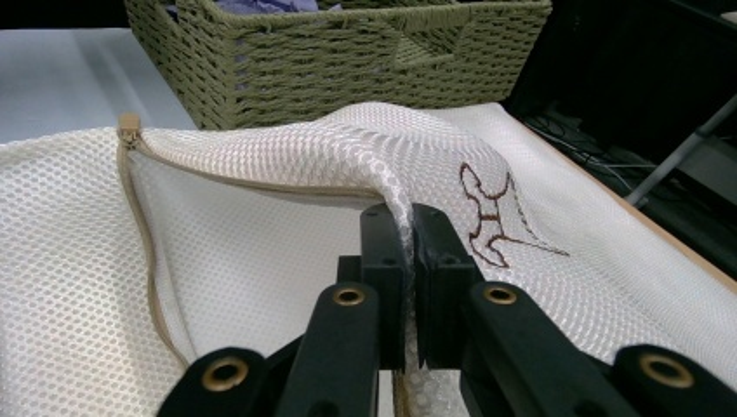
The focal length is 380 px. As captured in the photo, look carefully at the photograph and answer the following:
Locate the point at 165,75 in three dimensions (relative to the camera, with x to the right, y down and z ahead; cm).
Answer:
(-18.9, -12.4, 35.2)

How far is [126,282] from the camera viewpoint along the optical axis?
0.716ft

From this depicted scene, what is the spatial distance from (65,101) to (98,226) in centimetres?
16.0

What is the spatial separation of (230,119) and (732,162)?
1.80m

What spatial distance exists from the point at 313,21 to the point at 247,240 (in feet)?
0.51

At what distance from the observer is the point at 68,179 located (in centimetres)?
22.5

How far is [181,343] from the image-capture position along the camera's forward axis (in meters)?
0.20

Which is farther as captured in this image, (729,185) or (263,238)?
(729,185)

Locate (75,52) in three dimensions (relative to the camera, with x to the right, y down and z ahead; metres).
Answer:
(-0.279, -0.148, 0.358)

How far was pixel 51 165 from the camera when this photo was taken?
0.22 metres

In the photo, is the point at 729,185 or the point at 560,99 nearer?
the point at 729,185

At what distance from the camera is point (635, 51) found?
5.407 feet

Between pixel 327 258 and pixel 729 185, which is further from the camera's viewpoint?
pixel 729 185

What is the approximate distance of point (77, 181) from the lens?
22.6 centimetres

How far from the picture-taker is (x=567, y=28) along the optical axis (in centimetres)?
166.8

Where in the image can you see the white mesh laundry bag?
(287, 209)

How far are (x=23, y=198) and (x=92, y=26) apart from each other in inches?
12.74

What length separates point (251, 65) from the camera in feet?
0.82
